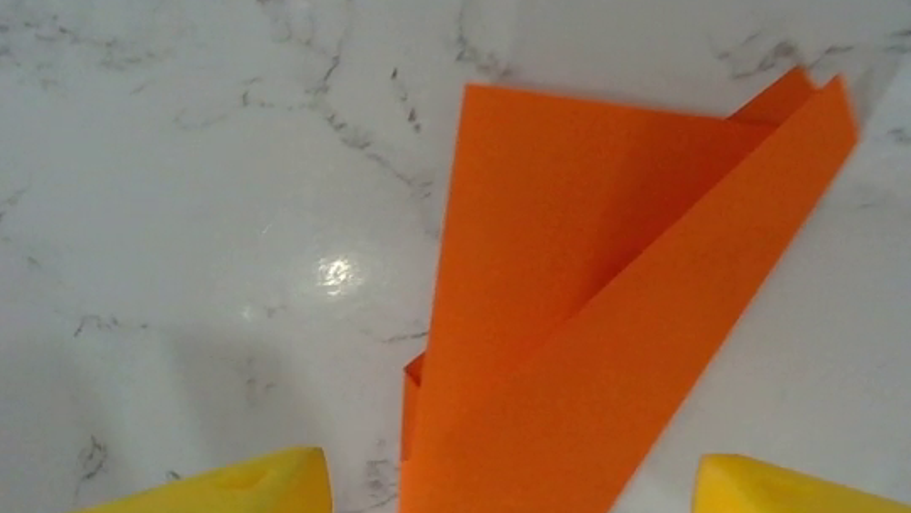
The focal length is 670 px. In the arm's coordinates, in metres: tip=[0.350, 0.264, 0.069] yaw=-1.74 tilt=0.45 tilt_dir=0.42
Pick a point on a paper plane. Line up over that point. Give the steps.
Paper plane: at (594, 294)
Going straight down, the gripper lands at: (566, 401)
Gap right in the image ~ 0.005 m
Gap up in the image ~ 0.021 m
Image right, in the arm's axes = (cos(yaw), sin(yaw)) = (cos(-1.74), sin(-1.74)) = (-0.168, -0.986)
Image up, in the arm's axes = (-sin(yaw), cos(yaw)) = (0.986, -0.168)
Move = gap right * image right + gap up * image up = 0.005 * (-0.168, -0.986) + 0.021 * (0.986, -0.168) = (0.020, -0.008) m
Goal = tip + move = (0.350, 0.264) + (0.020, -0.008) = (0.370, 0.256) m
Distance to move = sqrt(0.020**2 + (-0.008)**2) = 0.022 m
Lined up before the move (within 0.02 m)? 0.022 >= 0.02, so no
